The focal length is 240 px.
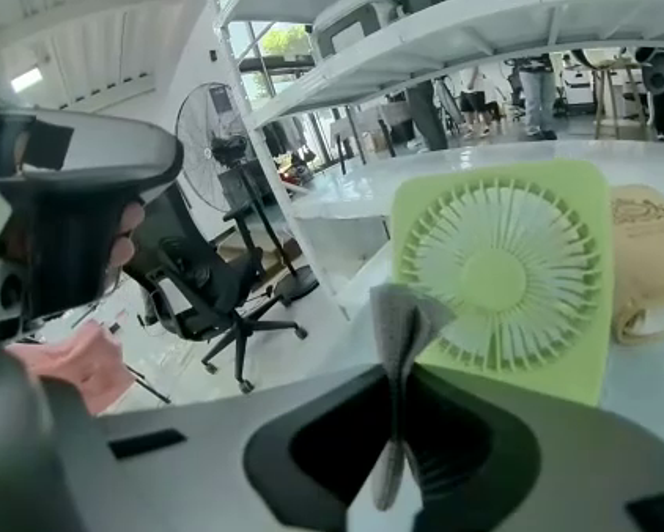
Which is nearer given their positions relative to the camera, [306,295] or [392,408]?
[392,408]

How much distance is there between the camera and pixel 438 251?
13.0 cm

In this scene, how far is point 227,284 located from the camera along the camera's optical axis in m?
1.057

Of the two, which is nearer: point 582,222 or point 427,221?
point 582,222

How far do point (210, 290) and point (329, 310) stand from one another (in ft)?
2.283

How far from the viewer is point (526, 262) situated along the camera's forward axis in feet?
0.316

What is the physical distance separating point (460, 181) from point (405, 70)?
35.73 inches

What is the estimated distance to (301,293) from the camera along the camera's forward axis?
1710 mm

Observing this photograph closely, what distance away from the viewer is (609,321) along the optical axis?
0.224ft

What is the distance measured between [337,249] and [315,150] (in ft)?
10.194

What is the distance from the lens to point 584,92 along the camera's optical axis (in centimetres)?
201.1

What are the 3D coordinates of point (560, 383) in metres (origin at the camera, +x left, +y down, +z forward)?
(-0.122, 0.072, 0.086)

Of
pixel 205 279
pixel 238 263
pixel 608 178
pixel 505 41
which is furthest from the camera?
pixel 238 263

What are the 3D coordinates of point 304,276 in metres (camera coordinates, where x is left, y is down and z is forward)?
(0.213, 0.079, 1.873)

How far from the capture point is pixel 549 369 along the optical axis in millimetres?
91

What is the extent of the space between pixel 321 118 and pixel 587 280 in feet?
16.290

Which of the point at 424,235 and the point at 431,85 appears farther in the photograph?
the point at 431,85

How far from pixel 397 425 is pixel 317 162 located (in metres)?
4.840

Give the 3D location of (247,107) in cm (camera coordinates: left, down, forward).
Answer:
(34.5, -57.5, 79.3)

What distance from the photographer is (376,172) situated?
3.162ft

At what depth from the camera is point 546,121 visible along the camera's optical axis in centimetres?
172.1

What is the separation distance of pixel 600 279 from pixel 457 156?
2.985 ft

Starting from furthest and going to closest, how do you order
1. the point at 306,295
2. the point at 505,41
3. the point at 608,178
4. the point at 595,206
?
the point at 306,295 → the point at 505,41 → the point at 608,178 → the point at 595,206
